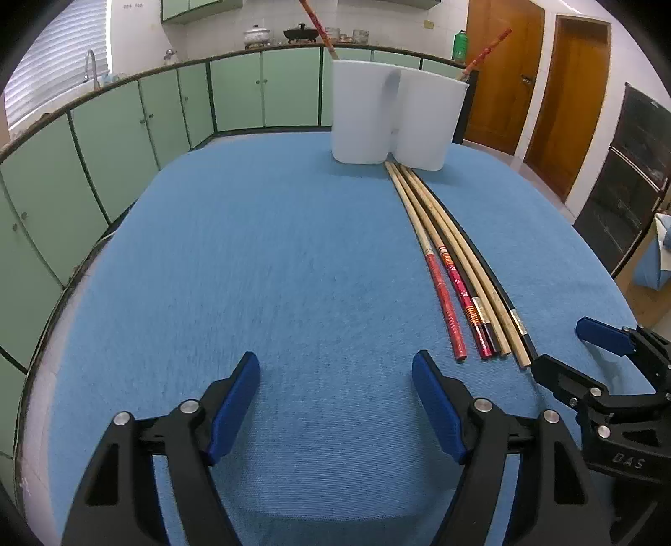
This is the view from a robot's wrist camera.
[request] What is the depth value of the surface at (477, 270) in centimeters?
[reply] ~16.5 cm
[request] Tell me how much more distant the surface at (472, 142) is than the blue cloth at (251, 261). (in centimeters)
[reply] ~190.7 cm
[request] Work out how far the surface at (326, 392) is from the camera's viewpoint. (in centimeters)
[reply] ~11.6 cm
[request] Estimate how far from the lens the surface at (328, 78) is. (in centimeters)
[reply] ~145.2 cm
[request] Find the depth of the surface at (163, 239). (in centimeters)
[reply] ~18.1 cm
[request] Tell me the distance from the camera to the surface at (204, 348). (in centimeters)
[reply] ~12.5 cm
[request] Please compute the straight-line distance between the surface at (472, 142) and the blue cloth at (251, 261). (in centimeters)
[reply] ~281.2 cm
